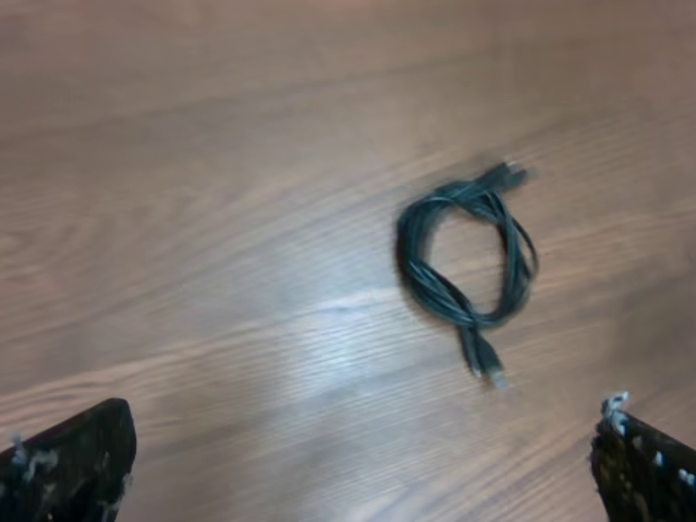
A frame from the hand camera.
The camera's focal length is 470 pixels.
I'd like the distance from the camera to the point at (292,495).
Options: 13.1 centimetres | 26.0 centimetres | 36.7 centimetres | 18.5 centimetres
36.7 centimetres
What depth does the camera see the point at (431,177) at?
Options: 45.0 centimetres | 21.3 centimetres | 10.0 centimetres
45.0 centimetres
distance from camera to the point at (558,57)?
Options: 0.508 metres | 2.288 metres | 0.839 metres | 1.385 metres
0.508 metres
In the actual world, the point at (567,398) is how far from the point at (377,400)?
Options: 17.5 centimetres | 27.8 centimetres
17.5 centimetres
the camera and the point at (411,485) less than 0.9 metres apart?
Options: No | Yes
Yes
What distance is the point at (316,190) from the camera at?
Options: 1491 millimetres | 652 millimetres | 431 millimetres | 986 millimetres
431 millimetres
